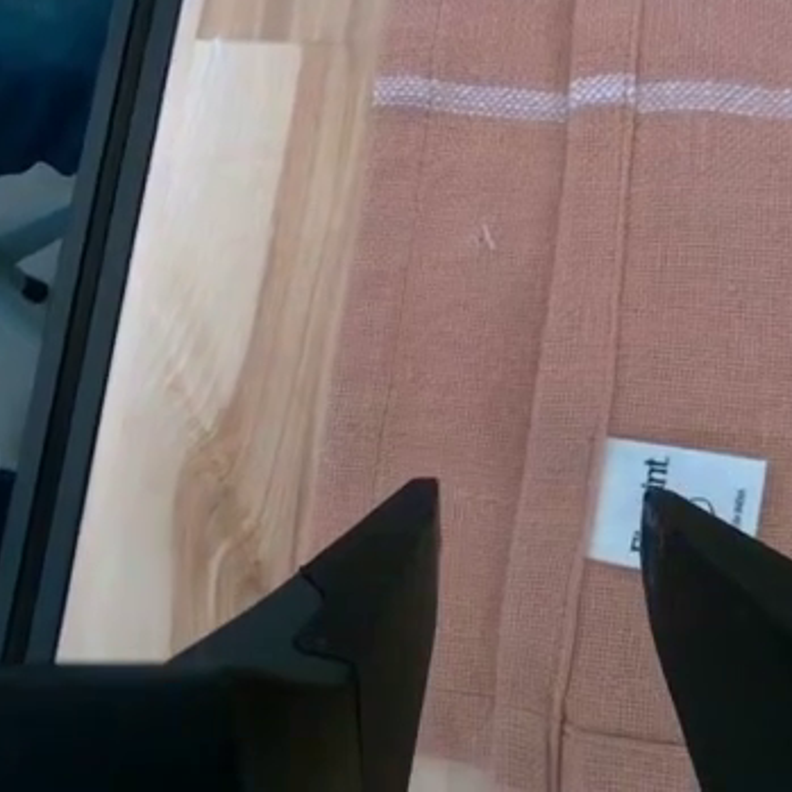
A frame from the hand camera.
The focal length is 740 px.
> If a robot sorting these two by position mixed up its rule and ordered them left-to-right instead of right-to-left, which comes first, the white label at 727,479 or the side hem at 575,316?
The side hem
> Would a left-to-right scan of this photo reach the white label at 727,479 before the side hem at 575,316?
No
